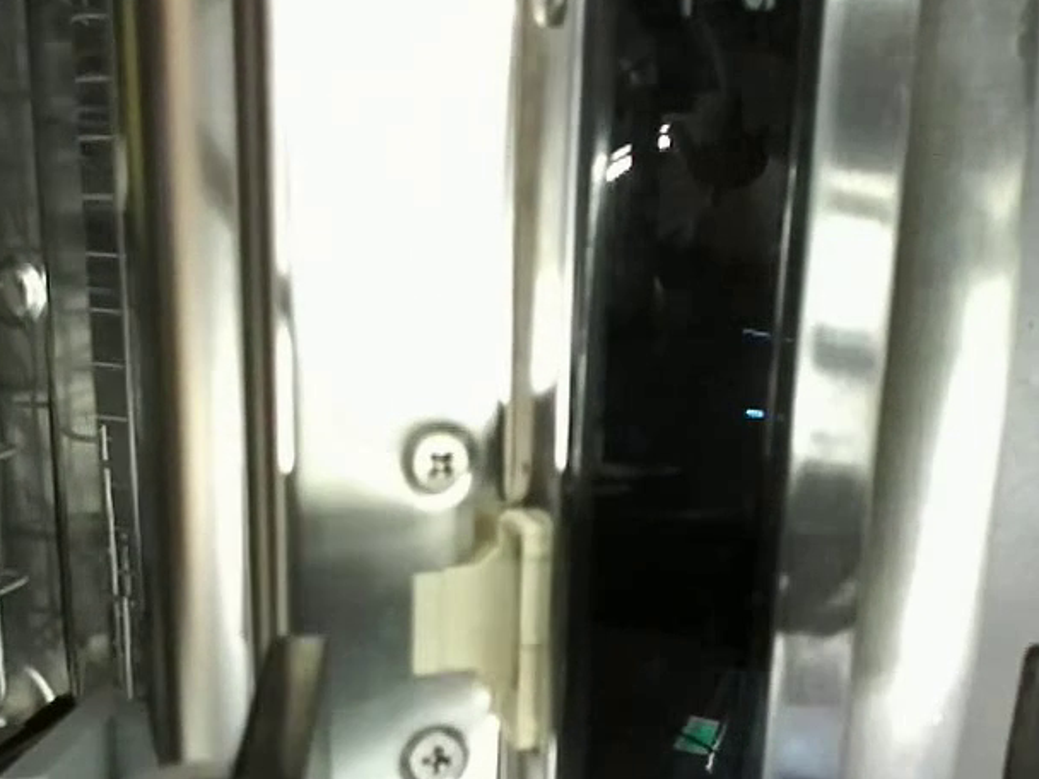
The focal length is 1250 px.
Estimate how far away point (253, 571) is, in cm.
17.6
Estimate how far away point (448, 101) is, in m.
0.158
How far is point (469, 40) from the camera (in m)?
0.157
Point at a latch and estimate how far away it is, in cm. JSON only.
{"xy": [482, 602], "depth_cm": 17.6}
